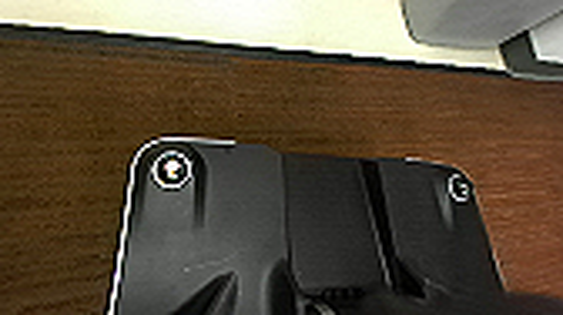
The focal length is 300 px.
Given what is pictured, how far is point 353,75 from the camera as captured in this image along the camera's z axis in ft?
3.091

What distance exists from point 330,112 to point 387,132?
0.635 feet

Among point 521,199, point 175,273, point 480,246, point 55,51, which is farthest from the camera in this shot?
point 521,199

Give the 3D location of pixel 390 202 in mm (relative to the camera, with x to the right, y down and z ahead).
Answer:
(195, 81, 543)

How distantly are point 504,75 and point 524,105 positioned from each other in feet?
0.443

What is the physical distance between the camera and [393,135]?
3.050ft

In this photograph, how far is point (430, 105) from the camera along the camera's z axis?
100.4 cm

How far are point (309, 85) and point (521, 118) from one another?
83.0 cm

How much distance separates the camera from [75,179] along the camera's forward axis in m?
0.634

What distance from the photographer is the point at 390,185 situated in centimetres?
55.7

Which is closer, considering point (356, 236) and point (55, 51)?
point (356, 236)

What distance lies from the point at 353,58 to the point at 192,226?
76.0 cm

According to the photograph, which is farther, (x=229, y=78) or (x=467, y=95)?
(x=467, y=95)

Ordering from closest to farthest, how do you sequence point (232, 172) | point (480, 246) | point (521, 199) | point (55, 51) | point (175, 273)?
1. point (175, 273)
2. point (232, 172)
3. point (480, 246)
4. point (55, 51)
5. point (521, 199)

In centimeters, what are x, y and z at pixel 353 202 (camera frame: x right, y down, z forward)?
(13.3, 8.4, 56.2)

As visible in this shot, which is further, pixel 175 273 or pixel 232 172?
pixel 232 172

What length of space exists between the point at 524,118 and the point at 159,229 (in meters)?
1.297

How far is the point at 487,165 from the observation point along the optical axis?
101.4 centimetres

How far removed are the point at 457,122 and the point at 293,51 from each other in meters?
0.601

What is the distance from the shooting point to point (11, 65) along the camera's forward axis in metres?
0.656

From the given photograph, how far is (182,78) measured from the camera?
769 millimetres

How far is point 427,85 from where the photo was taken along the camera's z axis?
1021 mm

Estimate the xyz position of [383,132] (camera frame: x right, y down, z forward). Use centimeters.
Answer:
(31.0, -7.7, 92.3)
